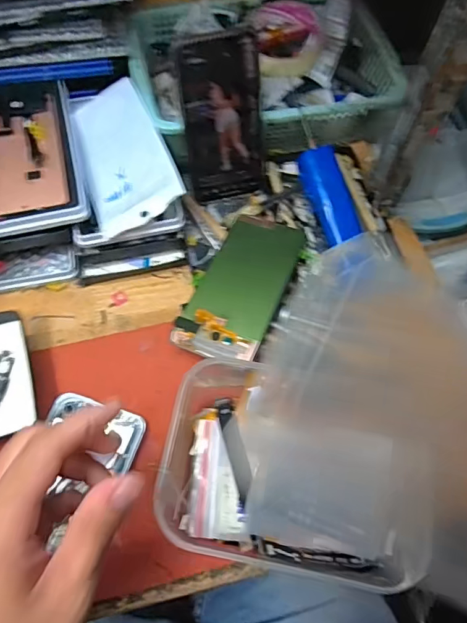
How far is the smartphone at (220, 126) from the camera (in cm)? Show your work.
Edge pixels: (212, 33), (233, 197)
Real size across the line of sight ≈ 15.6 cm
Apparent size = √((233 - 212)² + (197 - 33)²) = 165 px
Focal length ≈ 460 px
Distance from the camera = focal length · real size / apparent size = 460 · 15.6 / 165 = 43.5 cm
